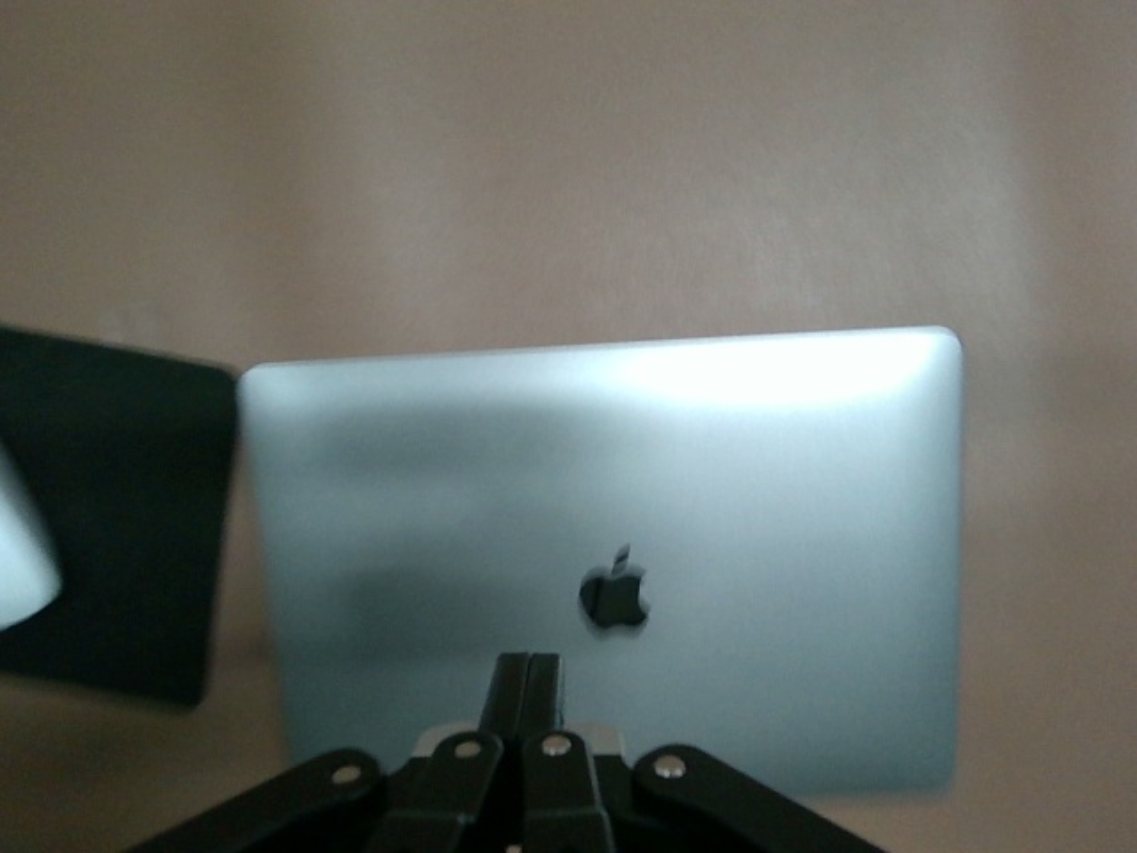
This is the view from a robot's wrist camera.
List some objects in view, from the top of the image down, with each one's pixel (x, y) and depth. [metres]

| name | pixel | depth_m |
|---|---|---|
| black mouse pad | [125, 457] | 0.303 |
| silver laptop | [745, 551] | 0.301 |
| white computer mouse | [29, 573] | 0.292 |

